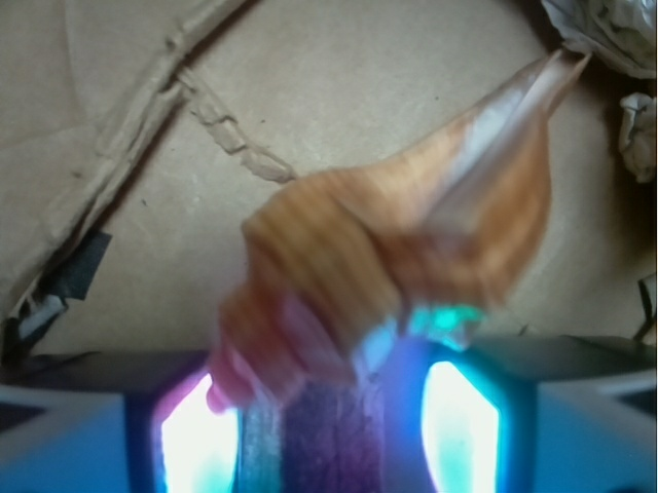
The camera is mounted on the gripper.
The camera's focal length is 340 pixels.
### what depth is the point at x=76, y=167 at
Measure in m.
0.047

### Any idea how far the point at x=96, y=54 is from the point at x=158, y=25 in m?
0.011

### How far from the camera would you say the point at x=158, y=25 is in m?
0.047

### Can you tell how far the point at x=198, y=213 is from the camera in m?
0.048

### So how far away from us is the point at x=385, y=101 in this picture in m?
0.049

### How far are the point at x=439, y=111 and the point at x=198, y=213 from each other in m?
0.038

